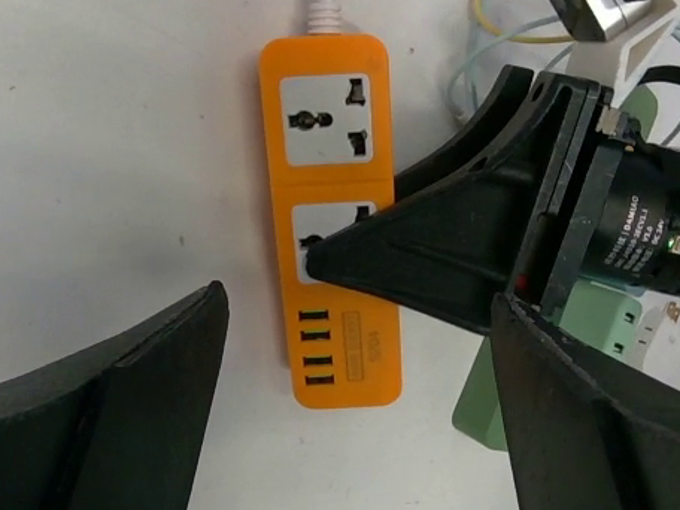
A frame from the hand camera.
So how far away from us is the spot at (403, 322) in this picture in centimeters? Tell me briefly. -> About 32.3 cm.
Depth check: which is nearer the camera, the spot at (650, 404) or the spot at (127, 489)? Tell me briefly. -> The spot at (650, 404), by the look of it.
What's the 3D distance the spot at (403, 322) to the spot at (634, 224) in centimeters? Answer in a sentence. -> It's about 14.2 cm.
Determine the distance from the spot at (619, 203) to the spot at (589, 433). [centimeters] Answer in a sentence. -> That's roughly 15.8 cm.
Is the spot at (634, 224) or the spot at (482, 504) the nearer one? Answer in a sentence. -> The spot at (634, 224) is the nearer one.
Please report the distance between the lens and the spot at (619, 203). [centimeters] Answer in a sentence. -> I'd estimate 21.2 cm.
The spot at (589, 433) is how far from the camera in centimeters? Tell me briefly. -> Roughly 7.7 cm from the viewpoint.
